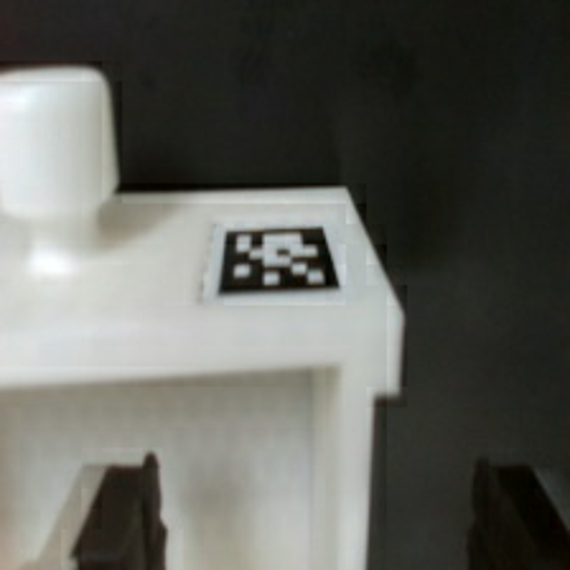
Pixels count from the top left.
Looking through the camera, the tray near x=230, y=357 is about 2.5 in away.
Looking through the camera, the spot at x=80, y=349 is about 2.4 in away.
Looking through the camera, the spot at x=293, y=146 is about 3.7 in away.
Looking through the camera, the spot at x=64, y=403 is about 4.2 in away.
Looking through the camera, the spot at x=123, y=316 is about 2.5 in away.
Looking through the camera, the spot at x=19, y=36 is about 3.4 in away.
